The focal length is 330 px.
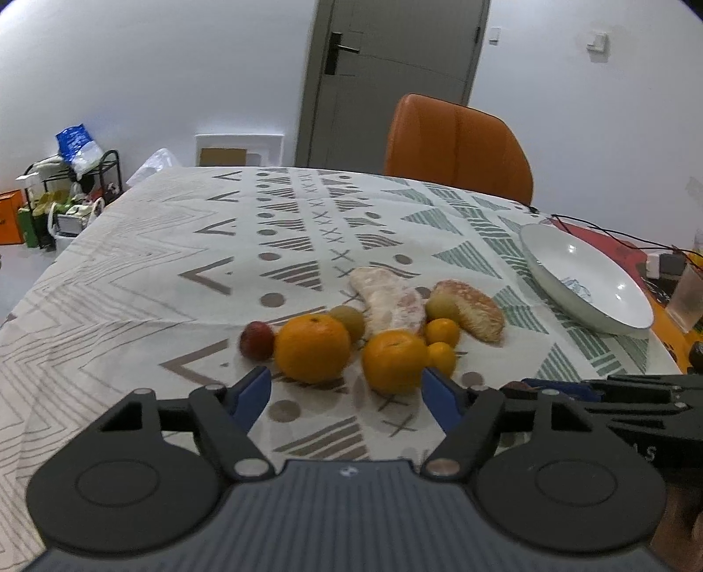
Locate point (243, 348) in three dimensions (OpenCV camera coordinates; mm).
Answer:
(-61, 32, 183)

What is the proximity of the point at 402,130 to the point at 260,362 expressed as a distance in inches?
25.29

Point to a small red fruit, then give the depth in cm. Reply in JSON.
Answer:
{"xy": [257, 340], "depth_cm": 18.1}

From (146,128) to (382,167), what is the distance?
129.4cm

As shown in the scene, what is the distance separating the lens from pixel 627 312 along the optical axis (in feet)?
0.962

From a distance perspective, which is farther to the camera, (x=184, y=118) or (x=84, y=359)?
(x=184, y=118)

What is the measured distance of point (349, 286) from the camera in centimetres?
26.5

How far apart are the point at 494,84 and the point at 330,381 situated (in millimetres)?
1690

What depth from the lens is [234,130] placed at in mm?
1416

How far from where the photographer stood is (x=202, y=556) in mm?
34

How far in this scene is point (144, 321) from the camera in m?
0.191

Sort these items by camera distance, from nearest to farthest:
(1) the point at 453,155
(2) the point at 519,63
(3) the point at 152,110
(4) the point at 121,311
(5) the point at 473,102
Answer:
1. (4) the point at 121,311
2. (1) the point at 453,155
3. (2) the point at 519,63
4. (3) the point at 152,110
5. (5) the point at 473,102

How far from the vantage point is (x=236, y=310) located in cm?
22.1

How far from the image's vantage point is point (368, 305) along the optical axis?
24.1 centimetres

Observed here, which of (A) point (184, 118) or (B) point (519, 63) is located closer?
(B) point (519, 63)

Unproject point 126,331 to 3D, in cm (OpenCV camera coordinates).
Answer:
(-14.9, 2.5, 18.2)

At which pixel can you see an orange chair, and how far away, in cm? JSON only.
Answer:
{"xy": [457, 145], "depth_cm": 77.2}

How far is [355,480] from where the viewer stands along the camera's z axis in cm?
5.6

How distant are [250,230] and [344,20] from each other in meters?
1.508

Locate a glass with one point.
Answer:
(686, 299)
